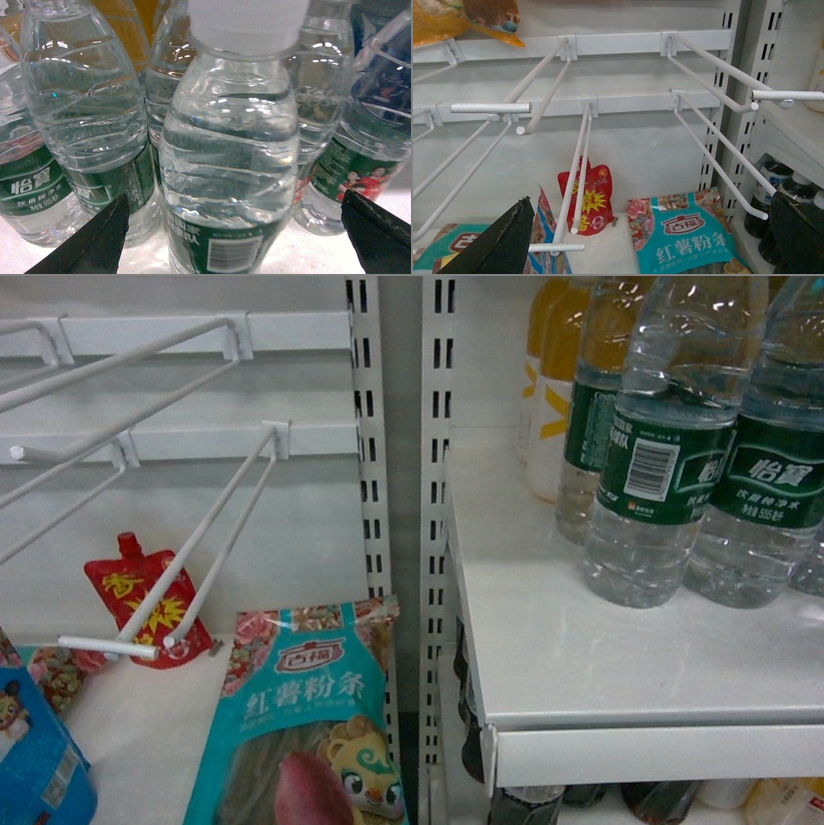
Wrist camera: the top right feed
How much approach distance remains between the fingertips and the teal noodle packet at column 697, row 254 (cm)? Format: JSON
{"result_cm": 24.4}

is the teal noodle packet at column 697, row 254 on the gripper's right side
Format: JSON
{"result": true}

